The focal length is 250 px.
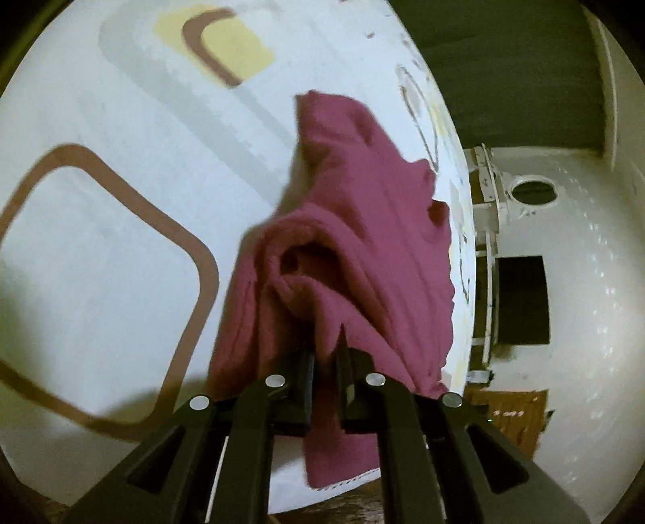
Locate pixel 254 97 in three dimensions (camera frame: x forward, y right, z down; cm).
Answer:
(11.9, -4.2, -10.4)

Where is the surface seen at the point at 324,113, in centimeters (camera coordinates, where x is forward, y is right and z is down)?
(15.6, 0.0, -11.5)

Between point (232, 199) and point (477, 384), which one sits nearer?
point (232, 199)

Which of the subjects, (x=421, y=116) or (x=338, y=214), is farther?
(x=421, y=116)

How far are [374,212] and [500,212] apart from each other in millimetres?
2766

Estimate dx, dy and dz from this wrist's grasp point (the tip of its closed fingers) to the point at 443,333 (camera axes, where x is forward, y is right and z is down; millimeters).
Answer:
(155, 153, 49)

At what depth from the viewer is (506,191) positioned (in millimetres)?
2235

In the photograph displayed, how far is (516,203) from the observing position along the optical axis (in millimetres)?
2102

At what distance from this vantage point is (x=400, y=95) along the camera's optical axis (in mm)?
350

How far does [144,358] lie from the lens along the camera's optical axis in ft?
0.235

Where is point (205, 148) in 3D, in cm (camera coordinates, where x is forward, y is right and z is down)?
(9.7, -5.6, -5.7)

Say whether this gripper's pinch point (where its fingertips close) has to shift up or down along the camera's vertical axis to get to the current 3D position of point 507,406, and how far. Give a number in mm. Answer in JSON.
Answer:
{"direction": "down", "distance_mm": 1063}

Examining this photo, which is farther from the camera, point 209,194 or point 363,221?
point 363,221

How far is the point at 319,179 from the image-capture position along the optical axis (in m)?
0.137

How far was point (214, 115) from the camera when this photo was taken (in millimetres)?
99

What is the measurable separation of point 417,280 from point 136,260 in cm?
22.0

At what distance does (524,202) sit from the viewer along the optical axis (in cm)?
210.6

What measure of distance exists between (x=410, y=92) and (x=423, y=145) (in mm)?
138

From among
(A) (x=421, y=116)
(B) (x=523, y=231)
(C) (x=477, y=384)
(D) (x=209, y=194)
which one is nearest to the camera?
(D) (x=209, y=194)

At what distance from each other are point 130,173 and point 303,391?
10.4 centimetres

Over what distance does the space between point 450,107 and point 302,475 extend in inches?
125.20

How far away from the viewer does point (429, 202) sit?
10.90 inches

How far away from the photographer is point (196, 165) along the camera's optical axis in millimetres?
94

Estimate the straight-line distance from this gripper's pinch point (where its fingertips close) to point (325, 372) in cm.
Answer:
3.5

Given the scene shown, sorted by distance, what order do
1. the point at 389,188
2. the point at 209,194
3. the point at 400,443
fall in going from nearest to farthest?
the point at 400,443, the point at 209,194, the point at 389,188

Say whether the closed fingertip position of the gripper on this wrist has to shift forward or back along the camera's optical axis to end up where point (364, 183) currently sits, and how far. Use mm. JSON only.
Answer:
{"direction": "forward", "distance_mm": 26}

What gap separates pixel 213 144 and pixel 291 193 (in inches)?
2.19
